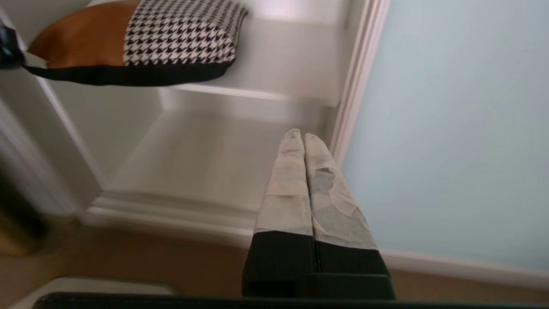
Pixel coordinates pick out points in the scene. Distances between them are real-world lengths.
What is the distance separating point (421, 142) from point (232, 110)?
878mm

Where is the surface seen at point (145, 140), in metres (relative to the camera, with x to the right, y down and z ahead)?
(-0.530, -0.059, 1.141)

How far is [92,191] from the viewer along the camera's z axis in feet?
3.043

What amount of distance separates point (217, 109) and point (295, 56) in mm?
594

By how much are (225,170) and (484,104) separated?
81.6 cm

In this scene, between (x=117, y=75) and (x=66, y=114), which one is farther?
(x=66, y=114)

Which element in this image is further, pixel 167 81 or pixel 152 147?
pixel 152 147

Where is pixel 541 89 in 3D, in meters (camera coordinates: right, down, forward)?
(0.425, -0.103, 0.430)

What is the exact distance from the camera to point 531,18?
14.61 inches

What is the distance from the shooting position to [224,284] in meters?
0.838

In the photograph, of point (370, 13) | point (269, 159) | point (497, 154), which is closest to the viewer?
point (370, 13)

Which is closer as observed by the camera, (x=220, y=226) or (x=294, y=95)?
(x=294, y=95)

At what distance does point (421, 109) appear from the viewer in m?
0.484

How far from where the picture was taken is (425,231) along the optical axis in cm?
71.9

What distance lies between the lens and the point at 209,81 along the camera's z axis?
633 millimetres

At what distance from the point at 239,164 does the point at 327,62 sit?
1.713 feet

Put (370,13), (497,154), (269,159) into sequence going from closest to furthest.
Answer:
(370,13), (497,154), (269,159)

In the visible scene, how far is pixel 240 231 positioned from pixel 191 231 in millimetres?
164

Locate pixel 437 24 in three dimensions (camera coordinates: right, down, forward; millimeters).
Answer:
(234, -186, 391)

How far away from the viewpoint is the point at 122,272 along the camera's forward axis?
0.851 m

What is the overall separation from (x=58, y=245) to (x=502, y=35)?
4.092ft

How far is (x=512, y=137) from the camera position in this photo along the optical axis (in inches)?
19.42

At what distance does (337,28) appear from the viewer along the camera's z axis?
920 millimetres
